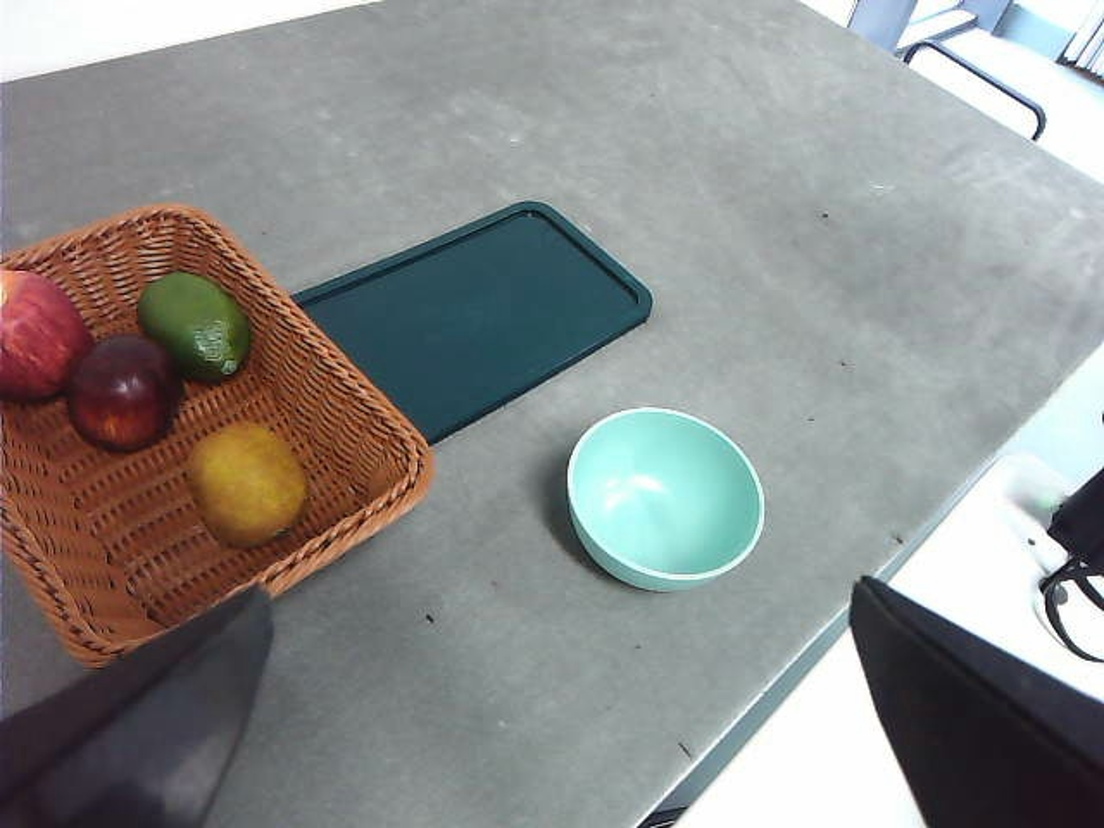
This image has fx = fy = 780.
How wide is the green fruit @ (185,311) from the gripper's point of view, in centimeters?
5.0

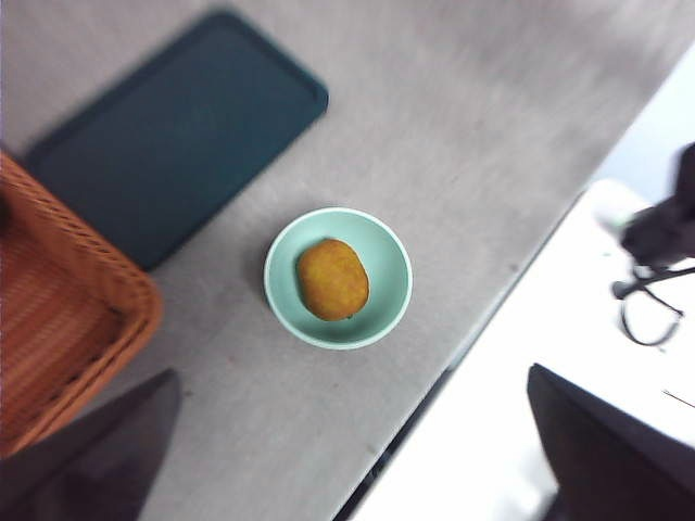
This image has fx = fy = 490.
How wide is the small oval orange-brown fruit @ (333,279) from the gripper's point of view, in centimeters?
5.8

